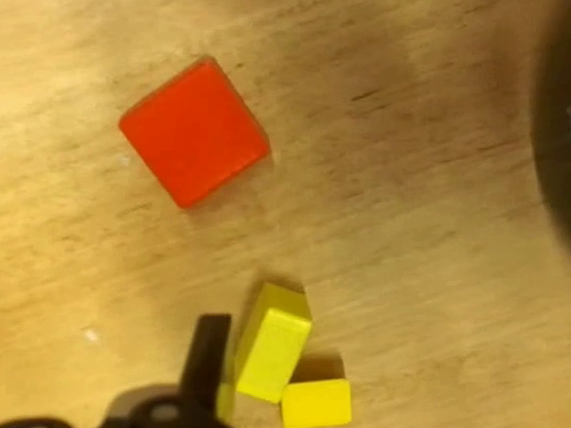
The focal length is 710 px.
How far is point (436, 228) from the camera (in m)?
0.284
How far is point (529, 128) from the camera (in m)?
0.273
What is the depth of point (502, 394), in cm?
31.4
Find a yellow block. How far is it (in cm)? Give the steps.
Pixel: (277, 327)
Endpoints: (252, 395), (292, 291)
Span in the image = √((292 − 252)² + (395 − 291)²) = 111 px
Actual span ≈ 4.2 cm
Distance from the camera = focal length × actual span ÷ span in the image = 710 × 4.2 ÷ 111 = 26.9 cm
